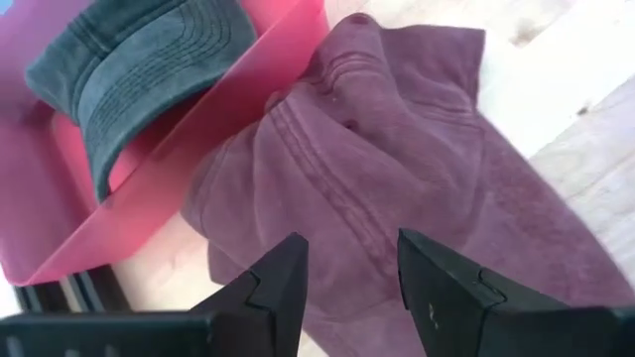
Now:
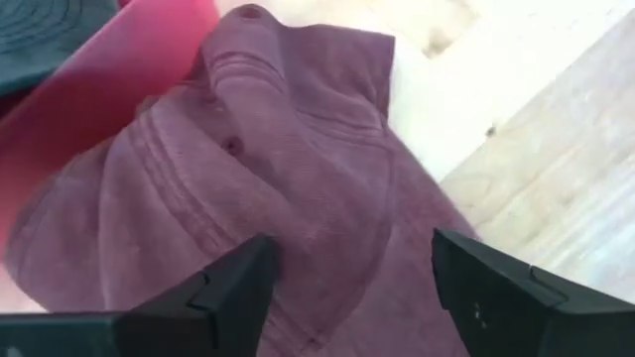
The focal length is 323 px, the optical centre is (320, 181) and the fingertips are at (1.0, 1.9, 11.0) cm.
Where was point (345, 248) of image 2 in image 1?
[449, 204]
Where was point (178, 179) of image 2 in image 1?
[312, 150]
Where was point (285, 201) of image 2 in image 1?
[399, 165]
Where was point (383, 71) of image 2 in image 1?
[474, 62]
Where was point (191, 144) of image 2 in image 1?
[321, 123]
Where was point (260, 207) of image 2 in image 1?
[378, 169]
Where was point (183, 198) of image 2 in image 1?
[315, 164]
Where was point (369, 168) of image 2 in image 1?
[464, 143]
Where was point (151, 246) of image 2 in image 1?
[292, 202]
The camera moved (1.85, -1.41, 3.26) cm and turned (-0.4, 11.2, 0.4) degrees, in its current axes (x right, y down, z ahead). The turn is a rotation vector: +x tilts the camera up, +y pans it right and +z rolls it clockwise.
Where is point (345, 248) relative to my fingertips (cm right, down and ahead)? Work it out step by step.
Same point in image 1: (449, 204)
Lens distortion: small
Corrected for the turn = (449, 204) rotated by (0.4, -11.2, -0.4) degrees = (380, 200)
Shift in y = 200 - 248 = -48 px
Pixels from centre = 200 - 181 = 19 px
Depth = (focal length * move down - pixels from centre * move ahead) / shift = (323 * (-1.41) - 19 * 3.26) / (-48) = (-455.43 - 61.94) / (-48) = -517.37 / (-48) = 10.8 cm
Right of the camera = (x - centre x) * depth / focal length = (345 - 320) * 10.8 / 323 = 0.8 cm
Down from the camera = (y - centre y) * depth / focal length = (248 - 181) * 10.8 / 323 = 2.2 cm
Offset = (right, down, depth) - fingertips = (0.8, 2.2, 10.8) - (1.0, 1.9, 11.0) = (-0.2, 0.3, -0.2) cm
Would the fingertips close on that exact spot? yes
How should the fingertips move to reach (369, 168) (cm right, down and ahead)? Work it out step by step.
Same point in image 1: (464, 143)
Lens distortion: small
Corrected for the turn = (464, 143) rotated by (0.4, -11.2, -0.4) degrees = (393, 142)
Shift in y = 142 - 168 = -26 px
Pixels from centre = 142 - 181 = -39 px
Depth = (focal length * move down - pixels from centre * move ahead) / shift = (323 * (-1.41) - (-39) * 3.26) / (-26) = (-455.43 - (-127.14)) / (-26) = -328.29 / (-26) = 12.6 cm
Right of the camera = (x - centre x) * depth / focal length = (369 - 320) * 12.6 / 323 = 1.9 cm
Down from the camera = (y - centre y) * depth / focal length = (168 - 181) * 12.6 / 323 = -0.5 cm
Offset = (right, down, depth) - fingertips = (1.9, -0.5, 12.6) - (1.0, 1.9, 11.0) = (0.9, -2.4, 1.6) cm
Would the fingertips close on that exact spot? no
